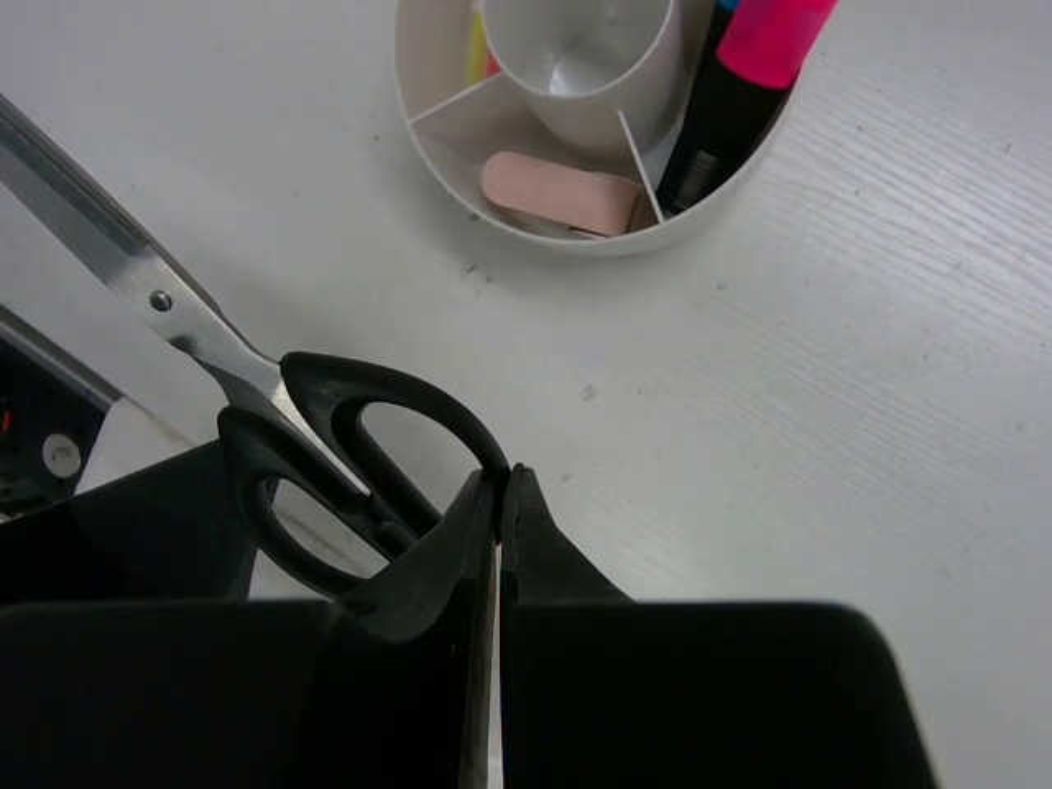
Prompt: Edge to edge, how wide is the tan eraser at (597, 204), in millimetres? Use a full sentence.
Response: The real width of the tan eraser at (597, 204) is roughly 22 millimetres.

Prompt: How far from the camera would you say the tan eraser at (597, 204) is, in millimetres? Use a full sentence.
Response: From where the picture was taken, the tan eraser at (597, 204) is about 260 millimetres away.

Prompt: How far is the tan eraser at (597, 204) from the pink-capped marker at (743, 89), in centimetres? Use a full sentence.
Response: The direct distance between the tan eraser at (597, 204) and the pink-capped marker at (743, 89) works out to 6.9 centimetres.

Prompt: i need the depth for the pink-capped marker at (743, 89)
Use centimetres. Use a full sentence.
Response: The pink-capped marker at (743, 89) is at a depth of 21.3 centimetres.

